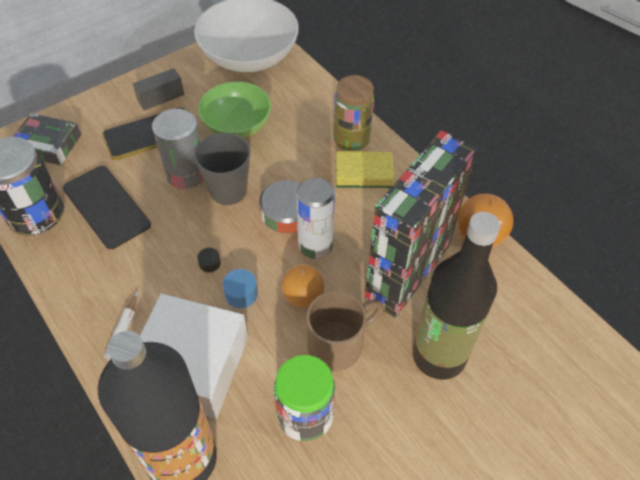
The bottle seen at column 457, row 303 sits 0.749 m from the camera.
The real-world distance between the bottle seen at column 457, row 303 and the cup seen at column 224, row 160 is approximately 0.492 m.
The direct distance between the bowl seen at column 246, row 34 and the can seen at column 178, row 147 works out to 0.407 m.
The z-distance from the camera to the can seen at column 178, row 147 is 1.008 m.
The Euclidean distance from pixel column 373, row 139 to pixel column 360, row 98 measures 0.126 m.
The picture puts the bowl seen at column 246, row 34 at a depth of 1.312 m.
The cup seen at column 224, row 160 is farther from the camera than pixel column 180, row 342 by 0.220 m.
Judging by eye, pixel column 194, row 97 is 1.217 m from the camera.
